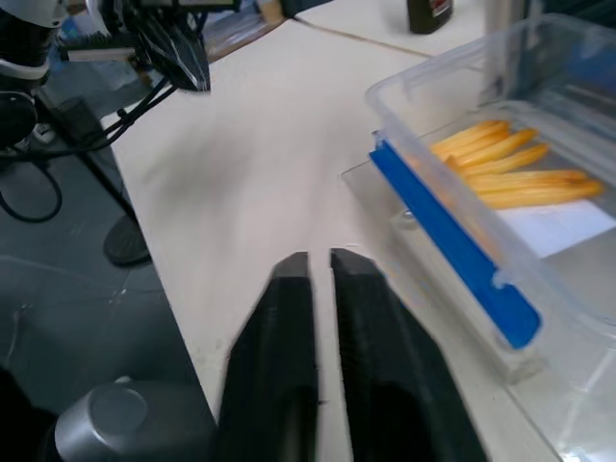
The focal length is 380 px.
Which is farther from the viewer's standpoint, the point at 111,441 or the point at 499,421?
the point at 111,441

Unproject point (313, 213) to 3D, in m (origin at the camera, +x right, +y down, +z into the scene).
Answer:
(0.010, -0.014, 0.329)

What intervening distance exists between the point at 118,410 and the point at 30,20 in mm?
349

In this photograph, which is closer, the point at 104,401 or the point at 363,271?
the point at 363,271

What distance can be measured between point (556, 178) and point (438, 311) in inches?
4.42

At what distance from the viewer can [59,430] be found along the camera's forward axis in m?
0.339

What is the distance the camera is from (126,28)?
284 mm

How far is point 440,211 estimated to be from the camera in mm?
208

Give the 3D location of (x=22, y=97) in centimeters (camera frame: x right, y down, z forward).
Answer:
(-23.6, -11.1, 31.9)

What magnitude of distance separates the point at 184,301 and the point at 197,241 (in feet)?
0.220

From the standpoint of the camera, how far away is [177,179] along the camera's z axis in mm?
429

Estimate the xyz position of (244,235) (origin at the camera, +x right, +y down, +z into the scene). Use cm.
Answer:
(-5.1, 0.5, 33.8)

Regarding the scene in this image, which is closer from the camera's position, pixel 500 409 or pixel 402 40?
pixel 500 409

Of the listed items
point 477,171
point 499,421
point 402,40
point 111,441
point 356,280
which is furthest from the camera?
point 402,40

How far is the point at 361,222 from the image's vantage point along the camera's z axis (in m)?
0.301

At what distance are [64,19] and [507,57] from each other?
1.140 feet

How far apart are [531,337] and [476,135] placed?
0.165 m

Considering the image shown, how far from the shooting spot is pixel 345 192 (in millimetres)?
331

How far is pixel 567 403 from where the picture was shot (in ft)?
0.599

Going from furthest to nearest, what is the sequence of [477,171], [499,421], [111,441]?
1. [111,441]
2. [477,171]
3. [499,421]

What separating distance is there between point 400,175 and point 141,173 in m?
0.338

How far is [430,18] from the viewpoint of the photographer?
1.584 feet

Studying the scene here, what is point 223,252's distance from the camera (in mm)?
332
